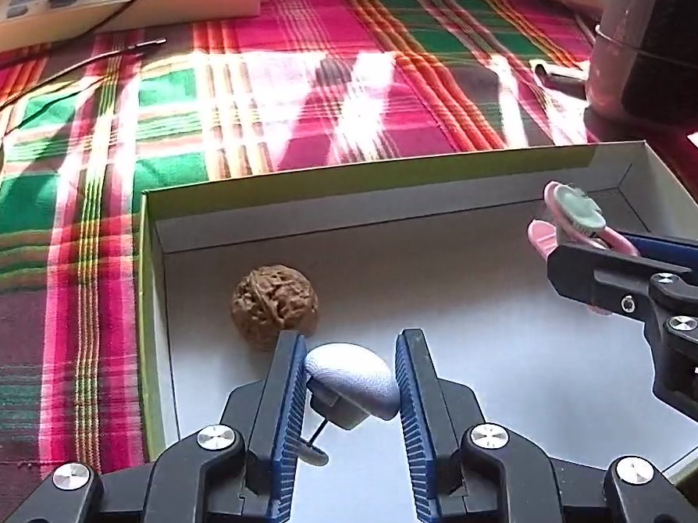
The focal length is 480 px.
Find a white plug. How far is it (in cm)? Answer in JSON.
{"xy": [354, 379], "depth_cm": 10.5}
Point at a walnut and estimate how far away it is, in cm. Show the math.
Pixel: (274, 307)
Opposite edges: (232, 323), (313, 287)
Apparent size = √((313 − 232)² + (323 − 287)²) = 89 px
Real size ≈ 2.9 cm
Depth = focal length × real size ÷ apparent size = 480 × 2.9 ÷ 89 = 15.6 cm
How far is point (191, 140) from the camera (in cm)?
23.1
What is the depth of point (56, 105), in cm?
24.2
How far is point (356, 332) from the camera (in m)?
0.17
